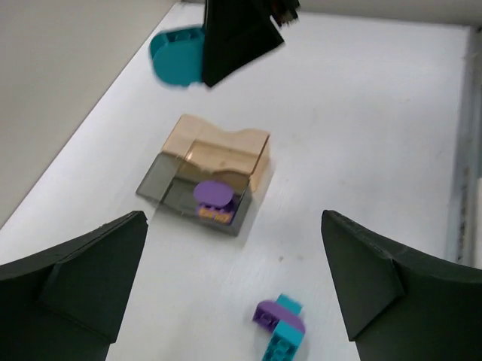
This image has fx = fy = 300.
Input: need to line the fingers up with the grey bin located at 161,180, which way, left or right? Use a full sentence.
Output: Relative to the gripper, the grey bin located at 161,180 is on the left.
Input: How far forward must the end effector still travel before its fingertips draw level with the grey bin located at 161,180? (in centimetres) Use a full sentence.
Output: Only counting the approach direction, the grey bin located at 161,180 is forward of the fingertip plane by 23.1 centimetres.
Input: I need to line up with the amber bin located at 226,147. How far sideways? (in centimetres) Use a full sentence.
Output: Compared with the fingertips, the amber bin located at 226,147 sits off to the side by 2.4 centimetres to the left.
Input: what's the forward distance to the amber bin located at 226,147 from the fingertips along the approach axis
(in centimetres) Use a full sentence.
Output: In the pointing direction, the distance still to close between the jaws and the amber bin located at 226,147 is 30.6 centimetres.
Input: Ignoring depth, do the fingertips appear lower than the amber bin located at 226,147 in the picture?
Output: Yes.
